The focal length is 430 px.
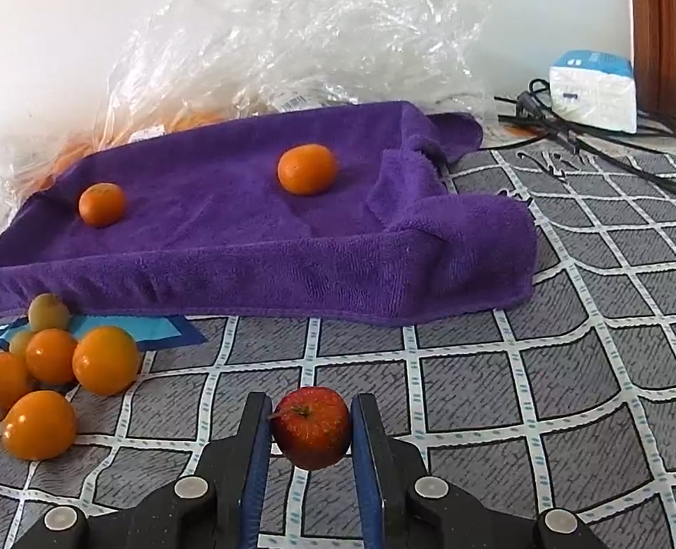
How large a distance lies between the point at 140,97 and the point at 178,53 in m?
0.07

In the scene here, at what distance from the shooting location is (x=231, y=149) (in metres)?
0.37

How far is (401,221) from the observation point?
184 mm

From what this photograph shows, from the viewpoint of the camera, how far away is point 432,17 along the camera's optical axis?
1.114 ft

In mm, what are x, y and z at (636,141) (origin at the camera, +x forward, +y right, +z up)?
(315, 279, 127)

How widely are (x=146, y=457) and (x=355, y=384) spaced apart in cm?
9.1

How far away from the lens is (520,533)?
0.207 ft

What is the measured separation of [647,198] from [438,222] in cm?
18.6

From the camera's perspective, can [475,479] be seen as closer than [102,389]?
Yes

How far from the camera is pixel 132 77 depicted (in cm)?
43.0

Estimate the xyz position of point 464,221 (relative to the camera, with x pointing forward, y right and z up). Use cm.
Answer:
(17.8, 5.4, 2.3)

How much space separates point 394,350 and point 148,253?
130 millimetres

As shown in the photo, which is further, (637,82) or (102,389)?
(637,82)

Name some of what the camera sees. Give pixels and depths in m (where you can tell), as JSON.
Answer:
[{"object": "small red fruit", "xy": [311, 427], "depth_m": 0.103}, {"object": "purple towel", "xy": [247, 241]}, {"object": "white-blue box", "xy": [592, 91], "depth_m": 0.328}]

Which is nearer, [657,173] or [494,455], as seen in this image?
[494,455]

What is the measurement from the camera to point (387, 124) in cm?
33.2

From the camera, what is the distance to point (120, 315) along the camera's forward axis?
0.23m

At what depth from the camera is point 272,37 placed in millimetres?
417
